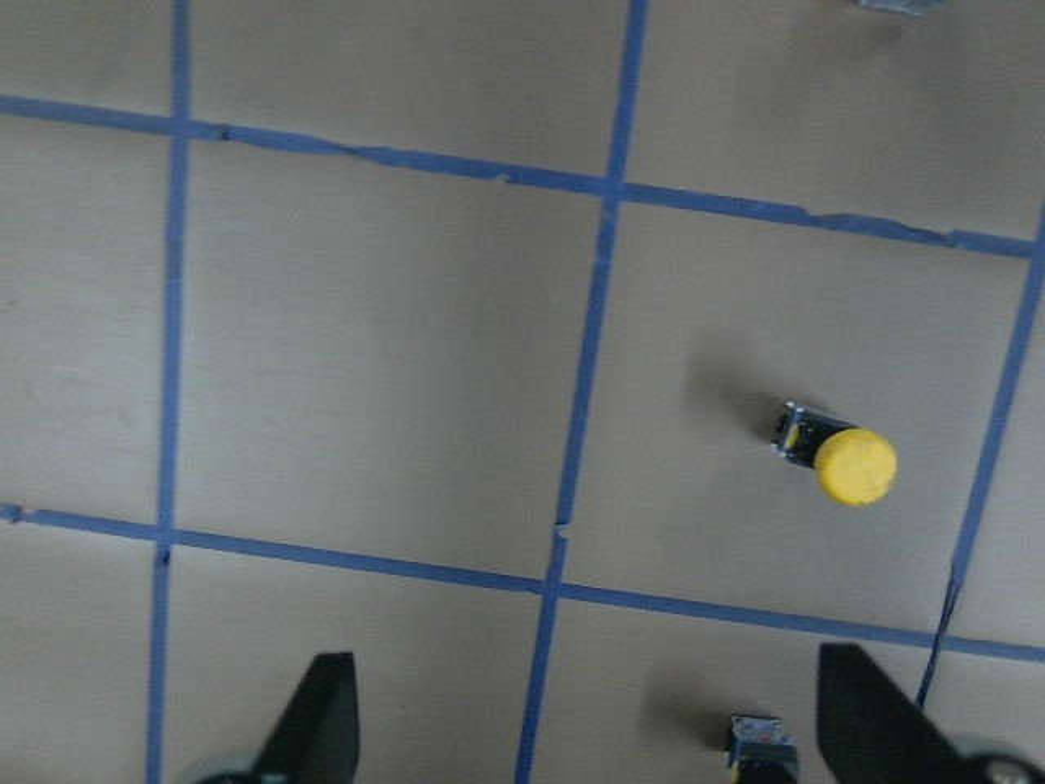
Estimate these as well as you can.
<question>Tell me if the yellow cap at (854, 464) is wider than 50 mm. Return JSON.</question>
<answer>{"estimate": false}</answer>
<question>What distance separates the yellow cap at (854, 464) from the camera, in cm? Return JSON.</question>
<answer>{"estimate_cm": 36.9}</answer>
